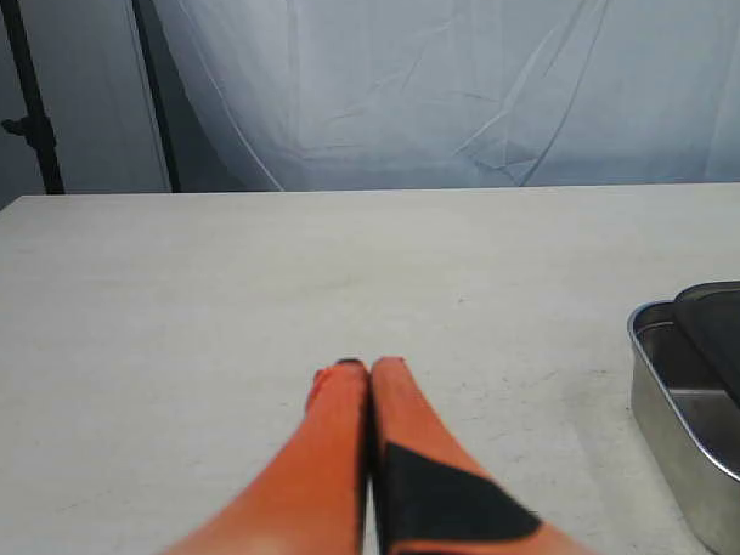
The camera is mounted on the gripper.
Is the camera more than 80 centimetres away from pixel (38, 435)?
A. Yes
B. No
B
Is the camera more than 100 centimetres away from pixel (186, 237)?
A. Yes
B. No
B
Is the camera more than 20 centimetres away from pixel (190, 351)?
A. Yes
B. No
A
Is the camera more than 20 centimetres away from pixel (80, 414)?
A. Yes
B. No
A
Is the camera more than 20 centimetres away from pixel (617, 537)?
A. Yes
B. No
A
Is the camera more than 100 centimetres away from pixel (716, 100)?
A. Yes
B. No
B
